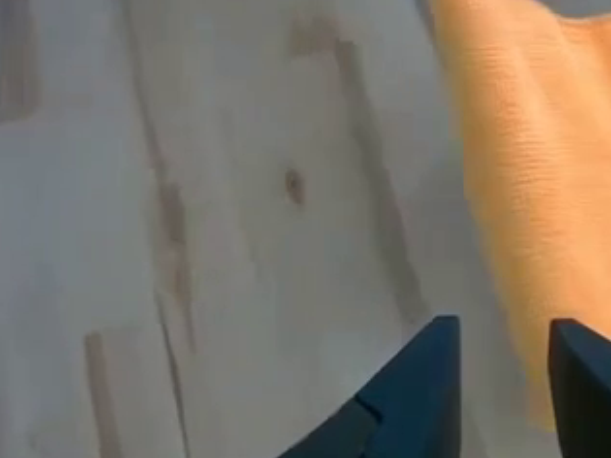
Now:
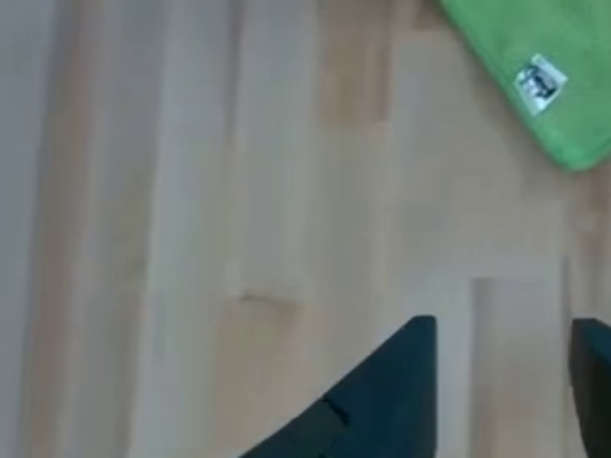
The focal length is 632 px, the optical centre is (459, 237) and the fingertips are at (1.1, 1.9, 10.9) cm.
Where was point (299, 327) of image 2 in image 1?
out of view
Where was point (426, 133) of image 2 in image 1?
[19, 210]
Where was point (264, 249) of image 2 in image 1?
out of view
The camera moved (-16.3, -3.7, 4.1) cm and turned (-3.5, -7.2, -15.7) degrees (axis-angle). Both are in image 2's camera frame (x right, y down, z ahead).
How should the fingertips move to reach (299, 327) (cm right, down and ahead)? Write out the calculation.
Match in image 1: out of view, so can't triangulate
Depth: about 31.5 cm
Right of the camera = (x - centre x) * depth / focal length = (299 - 459) * 31.5 / 632 = -8.0 cm
Down from the camera = (y - centre y) * depth / focal length = (327 - 237) * 31.5 / 632 = 4.5 cm
Offset = (right, down, depth) - fingertips = (-8.0, 4.5, 31.5) - (1.1, 1.9, 10.9) = (-9.1, 2.6, 20.6) cm
Would closing now pinch that exact spot? no
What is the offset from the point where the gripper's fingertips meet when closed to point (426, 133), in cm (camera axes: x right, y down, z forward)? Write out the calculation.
Match in image 1: (19, 210)
Lens distortion: small
Without the rotation = (19, 210) rotated by (3.5, 7.2, 15.7) degrees = (150, 74)
Shift in x = 150 - 426 = -276 px
Pixels from centre = 150 - 459 = -309 px
Depth = (focal length * move right - pixels from centre * move ahead) / shift = (632 * (-16.3) - (-309) * 4.1) / (-276) = (-10301.6 - (-1266.9)) / (-276) = -9034.7 / (-276) = 32.7 cm
Right of the camera = (x - centre x) * depth / focal length = (426 - 459) * 32.7 / 632 = -1.7 cm
Down from the camera = (y - centre y) * depth / focal length = (133 - 237) * 32.7 / 632 = -5.4 cm
Offset = (right, down, depth) - fingertips = (-1.7, -5.4, 32.7) - (1.1, 1.9, 10.9) = (-2.8, -7.3, 21.8) cm
Would closing now pinch that exact spot? no
